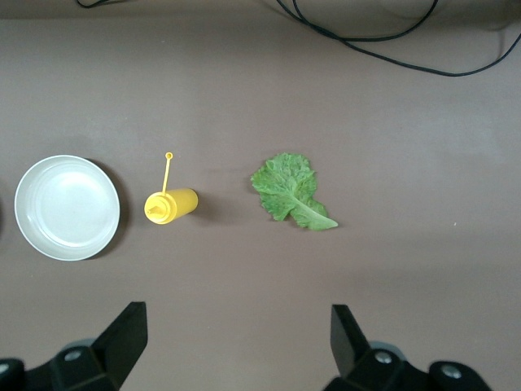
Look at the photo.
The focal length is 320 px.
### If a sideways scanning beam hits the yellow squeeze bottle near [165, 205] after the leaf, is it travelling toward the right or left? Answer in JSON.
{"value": "left"}

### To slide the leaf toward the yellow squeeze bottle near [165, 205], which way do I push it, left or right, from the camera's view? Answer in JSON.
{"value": "left"}

